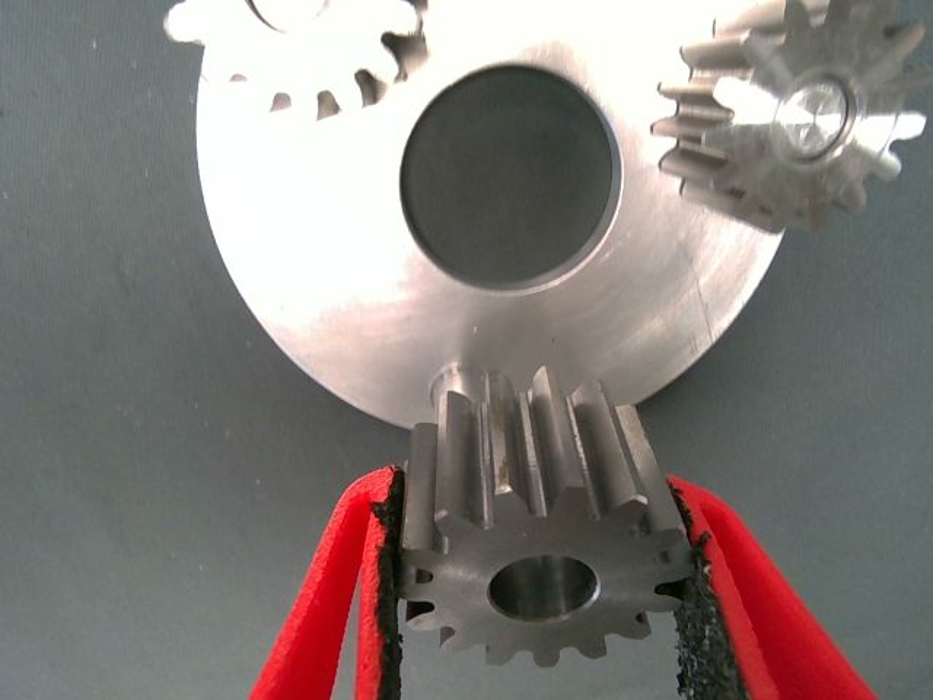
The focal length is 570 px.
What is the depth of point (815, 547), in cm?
19.6
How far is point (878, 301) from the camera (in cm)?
15.7
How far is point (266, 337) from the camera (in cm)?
14.5
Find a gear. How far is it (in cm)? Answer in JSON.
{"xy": [543, 531], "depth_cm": 7.5}
